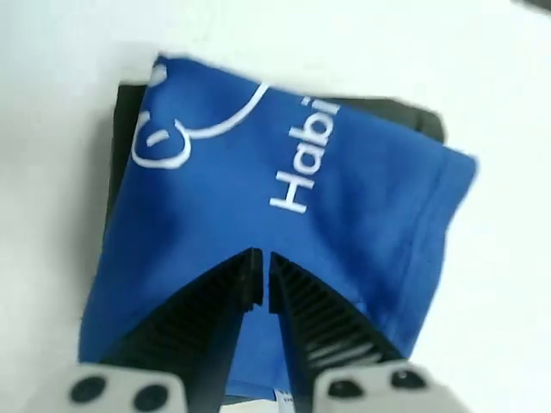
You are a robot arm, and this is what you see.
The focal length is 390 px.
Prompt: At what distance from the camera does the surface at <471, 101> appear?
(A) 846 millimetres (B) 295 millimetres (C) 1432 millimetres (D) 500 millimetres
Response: B

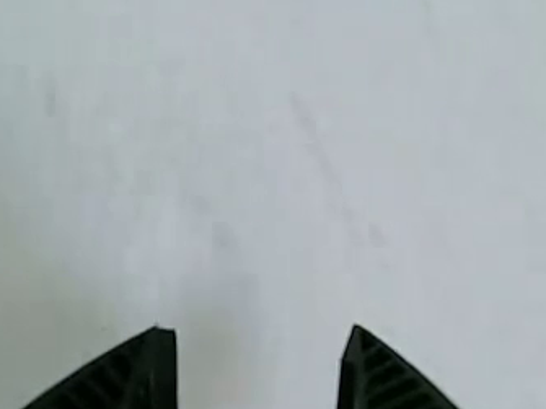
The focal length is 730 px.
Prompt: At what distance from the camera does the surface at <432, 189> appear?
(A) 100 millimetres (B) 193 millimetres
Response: B

